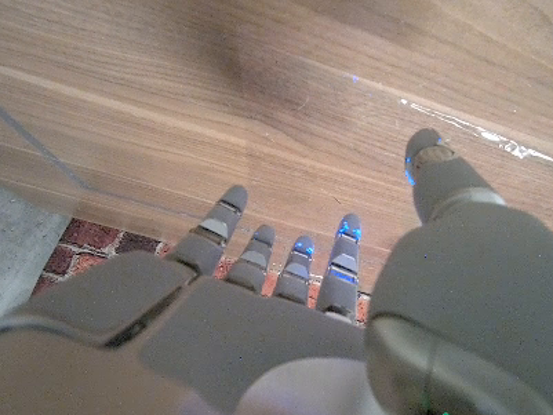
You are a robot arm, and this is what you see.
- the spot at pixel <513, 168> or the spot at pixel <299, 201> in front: spot at pixel <513, 168>
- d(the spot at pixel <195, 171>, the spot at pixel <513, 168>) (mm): 320
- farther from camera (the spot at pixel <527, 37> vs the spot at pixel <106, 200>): spot at pixel <106, 200>
